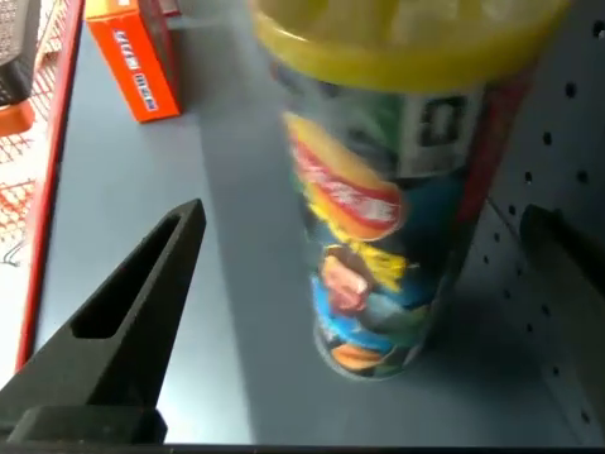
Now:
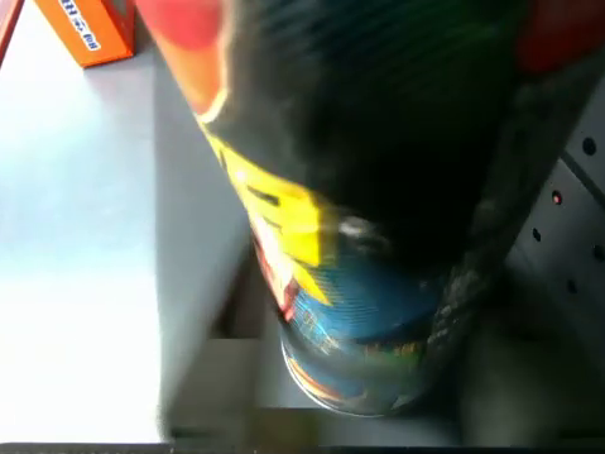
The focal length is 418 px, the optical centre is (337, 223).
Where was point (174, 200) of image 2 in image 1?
[228, 233]
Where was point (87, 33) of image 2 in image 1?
[148, 98]
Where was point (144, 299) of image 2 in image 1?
[214, 305]
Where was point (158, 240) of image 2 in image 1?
[219, 263]
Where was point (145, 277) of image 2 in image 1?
[213, 289]
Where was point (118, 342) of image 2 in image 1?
[198, 335]
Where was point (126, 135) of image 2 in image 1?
[184, 181]
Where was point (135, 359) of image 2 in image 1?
[213, 347]
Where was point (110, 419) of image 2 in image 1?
[200, 387]
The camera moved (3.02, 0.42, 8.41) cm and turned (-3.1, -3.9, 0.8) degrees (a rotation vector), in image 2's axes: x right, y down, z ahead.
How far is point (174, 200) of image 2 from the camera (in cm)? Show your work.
In image 1: (228, 233)
Lens distortion: small
Corrected for the turn = (228, 233) rotated by (3.1, 3.9, -0.8) degrees = (258, 212)
Parallax in x = 258 − 174 = 84 px
Pixels from centre = 258 − 337 = -79 px
Depth = (focal length × move right − pixels from centre × move ahead) ÷ parallax = (418 × 3.02 − (-79) × 8.41) ÷ 84 = (1262.36 − (-664.39)) ÷ 84 = 1926.75 ÷ 84 = 22.9 cm
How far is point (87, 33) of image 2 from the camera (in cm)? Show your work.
In image 1: (148, 98)
Lens distortion: small
Corrected for the turn = (148, 98) rotated by (3.1, 3.9, -0.8) degrees = (177, 79)
Parallax in x = 177 − 87 = 90 px
Pixels from centre = 177 − 337 = -160 px
Depth = (focal length × move right − pixels from centre × move ahead) ÷ parallax = (418 × 3.02 − (-160) × 8.41) ÷ 90 = (1262.36 − (-1345.6)) ÷ 90 = 2607.96 ÷ 90 = 29.0 cm
